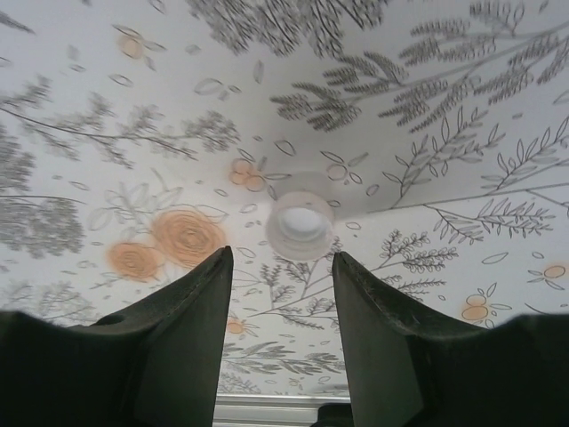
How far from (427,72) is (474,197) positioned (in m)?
0.059

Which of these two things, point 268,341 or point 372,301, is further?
point 268,341

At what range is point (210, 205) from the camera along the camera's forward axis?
16.9 centimetres

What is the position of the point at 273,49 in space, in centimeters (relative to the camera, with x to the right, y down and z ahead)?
(-0.5, -5.9, 12.5)

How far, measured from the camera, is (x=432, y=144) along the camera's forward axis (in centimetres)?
13.8

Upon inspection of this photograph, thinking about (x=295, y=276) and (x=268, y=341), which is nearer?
(x=295, y=276)

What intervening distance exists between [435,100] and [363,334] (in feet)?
0.293

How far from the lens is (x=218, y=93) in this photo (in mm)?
137

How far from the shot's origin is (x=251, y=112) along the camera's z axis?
0.459 feet

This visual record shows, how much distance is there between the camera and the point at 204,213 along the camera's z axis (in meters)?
0.171

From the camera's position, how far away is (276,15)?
11.9 centimetres

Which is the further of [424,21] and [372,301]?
[424,21]

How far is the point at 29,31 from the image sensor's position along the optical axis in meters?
0.133

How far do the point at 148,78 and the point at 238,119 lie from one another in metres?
0.038

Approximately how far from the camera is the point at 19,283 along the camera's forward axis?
0.223 m

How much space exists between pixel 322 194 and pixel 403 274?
6.2 centimetres

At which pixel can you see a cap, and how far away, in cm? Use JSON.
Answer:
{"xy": [300, 225], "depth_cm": 16.8}

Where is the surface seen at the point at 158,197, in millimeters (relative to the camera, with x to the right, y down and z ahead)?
(-62, -7, 170)
